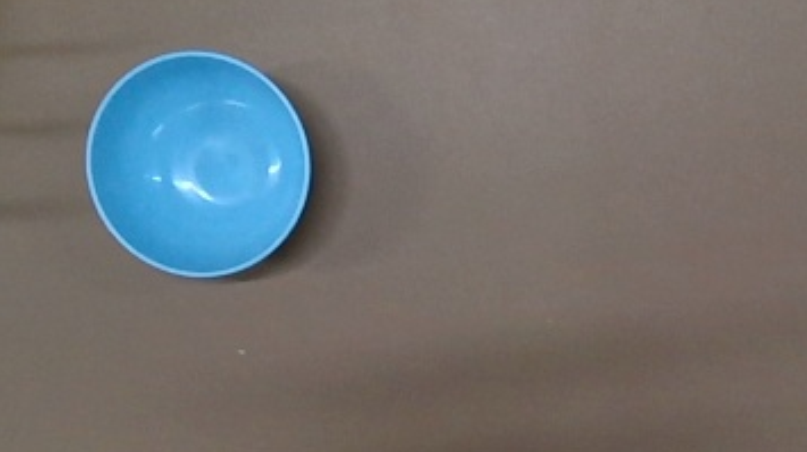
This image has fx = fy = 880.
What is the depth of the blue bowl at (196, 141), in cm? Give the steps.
Real span ≈ 13.6 cm
Edges: (198, 51), (198, 275)
Span in pixels = 275 - 51 = 224 px
Depth = focal length * real span / span in pixels = 880 * 13.6 / 224 = 53.4 cm
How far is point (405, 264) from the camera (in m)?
0.579
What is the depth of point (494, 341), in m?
0.583
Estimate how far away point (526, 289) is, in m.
0.580
